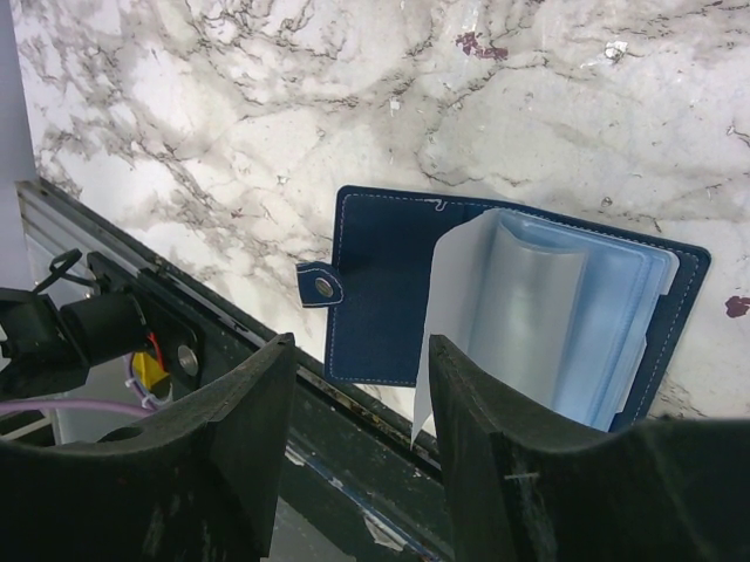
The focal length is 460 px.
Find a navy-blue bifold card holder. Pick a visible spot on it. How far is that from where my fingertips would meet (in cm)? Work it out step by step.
Where the fingertips would meet: pixel (360, 344), depth ≈ 14.9 cm
Navy-blue bifold card holder: pixel (568, 307), depth ≈ 18.4 cm
Ahead = object depth - fingertip depth = 18.4 - 14.9 = 3.5 cm
Right of the fingertips ≈ 8.2 cm
Down from the fingertips ≈ -1.0 cm
Distance = √(ahead² + right² + down²) = √(3.5² + 8.2² + (-1.0)²) = 9.0 cm
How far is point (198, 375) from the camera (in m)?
0.42
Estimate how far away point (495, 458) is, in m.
0.06
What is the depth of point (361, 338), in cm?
22.6
